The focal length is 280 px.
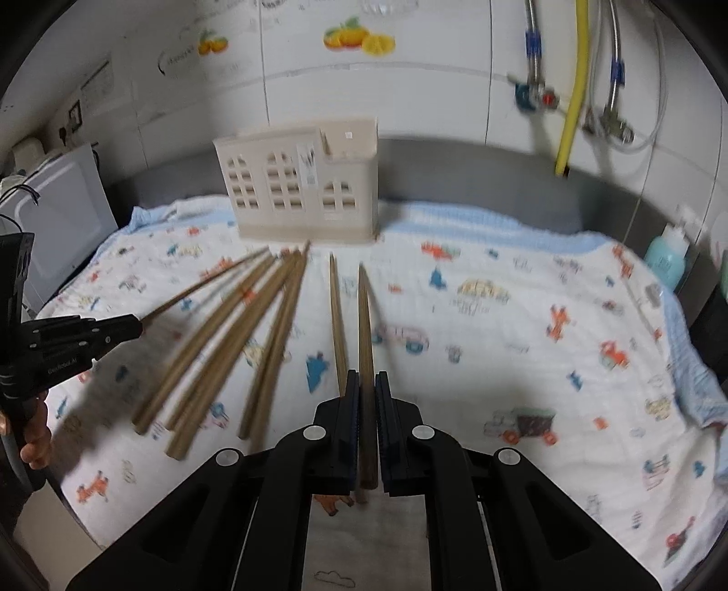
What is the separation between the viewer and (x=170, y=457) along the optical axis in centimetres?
14.5

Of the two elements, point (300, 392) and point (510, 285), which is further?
point (510, 285)

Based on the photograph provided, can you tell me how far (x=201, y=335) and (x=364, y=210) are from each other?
21.4cm

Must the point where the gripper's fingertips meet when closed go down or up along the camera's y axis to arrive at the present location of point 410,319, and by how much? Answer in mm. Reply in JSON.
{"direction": "up", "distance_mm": 28}

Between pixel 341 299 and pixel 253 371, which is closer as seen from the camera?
pixel 253 371

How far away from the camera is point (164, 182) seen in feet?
1.368

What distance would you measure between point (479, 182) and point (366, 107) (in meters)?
0.196

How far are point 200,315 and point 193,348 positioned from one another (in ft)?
0.151

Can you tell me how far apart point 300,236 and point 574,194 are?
1.364 ft

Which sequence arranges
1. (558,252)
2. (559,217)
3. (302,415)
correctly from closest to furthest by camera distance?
(302,415), (558,252), (559,217)

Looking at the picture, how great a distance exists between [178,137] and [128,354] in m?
0.427

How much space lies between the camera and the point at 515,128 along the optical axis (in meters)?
0.298

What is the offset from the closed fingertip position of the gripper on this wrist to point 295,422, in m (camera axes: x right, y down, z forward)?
(-0.046, 0.039, 0.044)

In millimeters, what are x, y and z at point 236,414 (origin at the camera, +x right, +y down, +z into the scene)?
(-90, 75, 176)

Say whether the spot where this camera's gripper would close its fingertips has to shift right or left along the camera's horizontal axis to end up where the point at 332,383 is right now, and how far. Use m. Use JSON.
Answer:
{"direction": "left", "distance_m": 0.023}

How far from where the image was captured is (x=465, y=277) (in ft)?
0.907

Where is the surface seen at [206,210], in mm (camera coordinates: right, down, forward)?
(-276, -174, 417)

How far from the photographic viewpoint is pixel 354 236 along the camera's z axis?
321 mm

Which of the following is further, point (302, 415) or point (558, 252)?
point (558, 252)

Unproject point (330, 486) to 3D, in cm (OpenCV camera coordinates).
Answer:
(-0.9, 4.8, 6.5)

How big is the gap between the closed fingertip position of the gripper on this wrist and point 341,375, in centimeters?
6.8

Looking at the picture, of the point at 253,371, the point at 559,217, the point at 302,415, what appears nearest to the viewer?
the point at 302,415

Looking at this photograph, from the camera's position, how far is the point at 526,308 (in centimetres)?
24.2

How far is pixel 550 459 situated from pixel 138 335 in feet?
1.113

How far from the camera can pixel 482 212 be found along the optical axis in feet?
1.224

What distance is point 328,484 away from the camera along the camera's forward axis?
0.065 meters

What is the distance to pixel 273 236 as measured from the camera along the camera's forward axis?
339mm
